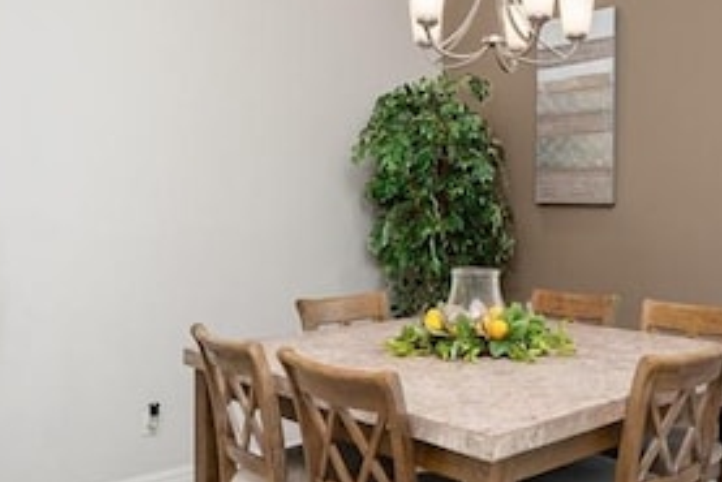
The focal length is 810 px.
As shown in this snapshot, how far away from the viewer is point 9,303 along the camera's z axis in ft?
11.4

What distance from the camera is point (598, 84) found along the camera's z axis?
3.86 meters

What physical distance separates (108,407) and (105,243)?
0.73m

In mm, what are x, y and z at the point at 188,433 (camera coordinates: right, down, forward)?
(-796, 911, 3996)

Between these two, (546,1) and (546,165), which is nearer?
(546,1)

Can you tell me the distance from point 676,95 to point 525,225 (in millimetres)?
1124

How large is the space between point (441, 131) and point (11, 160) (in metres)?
1.94

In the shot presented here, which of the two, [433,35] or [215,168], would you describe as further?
[215,168]

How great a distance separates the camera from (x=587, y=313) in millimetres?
3093

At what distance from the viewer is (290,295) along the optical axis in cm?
429

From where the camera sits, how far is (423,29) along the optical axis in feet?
8.27

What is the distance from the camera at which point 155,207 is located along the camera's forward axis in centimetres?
381

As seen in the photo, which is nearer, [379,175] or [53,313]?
[53,313]

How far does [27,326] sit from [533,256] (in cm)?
244

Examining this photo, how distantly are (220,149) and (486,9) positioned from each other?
1719mm

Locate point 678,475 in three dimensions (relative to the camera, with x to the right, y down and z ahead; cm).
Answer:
(80, 59, 197)

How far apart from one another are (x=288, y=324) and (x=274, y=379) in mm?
2097

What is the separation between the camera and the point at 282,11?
417 cm

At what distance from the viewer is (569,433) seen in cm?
175

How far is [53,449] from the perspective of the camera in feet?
11.9

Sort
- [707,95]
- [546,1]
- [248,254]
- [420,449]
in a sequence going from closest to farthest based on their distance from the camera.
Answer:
1. [420,449]
2. [546,1]
3. [707,95]
4. [248,254]

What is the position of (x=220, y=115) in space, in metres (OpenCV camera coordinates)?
(-0.66, -0.61, 3.98)

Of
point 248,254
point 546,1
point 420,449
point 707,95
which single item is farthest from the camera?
point 248,254
